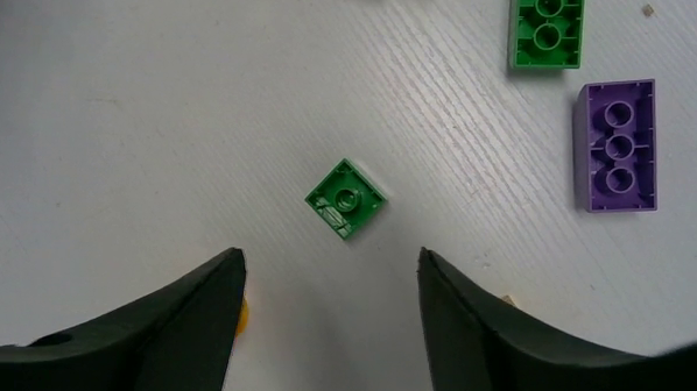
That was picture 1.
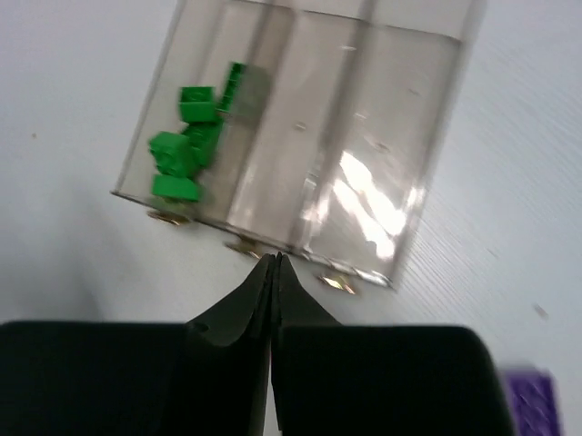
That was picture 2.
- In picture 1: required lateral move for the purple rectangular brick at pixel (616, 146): right
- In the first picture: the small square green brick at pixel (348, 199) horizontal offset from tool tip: 0.5 cm to the right
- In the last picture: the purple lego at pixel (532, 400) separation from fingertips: 23.6 cm
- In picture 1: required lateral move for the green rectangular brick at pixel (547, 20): right
